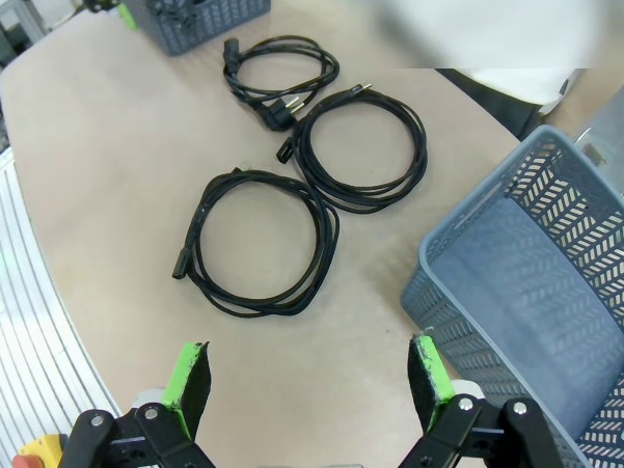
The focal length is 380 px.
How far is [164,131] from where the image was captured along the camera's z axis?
47.0 centimetres

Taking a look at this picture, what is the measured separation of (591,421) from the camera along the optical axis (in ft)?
1.005

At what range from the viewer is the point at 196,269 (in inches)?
15.38

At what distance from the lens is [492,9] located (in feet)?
1.250

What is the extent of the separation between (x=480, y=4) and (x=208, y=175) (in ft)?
1.359

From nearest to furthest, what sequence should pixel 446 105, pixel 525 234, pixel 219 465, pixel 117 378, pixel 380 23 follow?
pixel 219 465 → pixel 117 378 → pixel 525 234 → pixel 446 105 → pixel 380 23

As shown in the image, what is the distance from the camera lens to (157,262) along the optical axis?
1.303ft

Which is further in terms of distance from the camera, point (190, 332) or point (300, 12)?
point (300, 12)

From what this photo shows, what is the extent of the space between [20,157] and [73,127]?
0.363 ft

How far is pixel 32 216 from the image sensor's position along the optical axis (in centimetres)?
42.5

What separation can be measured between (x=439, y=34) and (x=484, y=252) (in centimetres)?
31.6

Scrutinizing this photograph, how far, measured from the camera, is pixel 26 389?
45.4cm

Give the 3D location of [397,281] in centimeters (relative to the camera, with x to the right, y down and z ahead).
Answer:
(8.9, 5.0, 38.6)

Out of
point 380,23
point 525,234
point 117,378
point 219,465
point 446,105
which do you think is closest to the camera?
point 219,465

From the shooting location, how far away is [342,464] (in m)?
0.313

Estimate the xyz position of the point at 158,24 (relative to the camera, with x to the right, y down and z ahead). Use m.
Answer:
(-0.225, -0.311, 0.463)

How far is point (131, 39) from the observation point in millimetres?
562

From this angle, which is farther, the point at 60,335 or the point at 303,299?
the point at 60,335

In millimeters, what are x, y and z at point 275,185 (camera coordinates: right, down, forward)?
(-41, -55, 421)

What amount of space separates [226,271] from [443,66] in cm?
42.1

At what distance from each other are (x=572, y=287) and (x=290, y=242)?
1.127 feet

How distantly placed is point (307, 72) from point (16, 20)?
163.1 cm

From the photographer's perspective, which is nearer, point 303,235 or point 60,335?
point 303,235
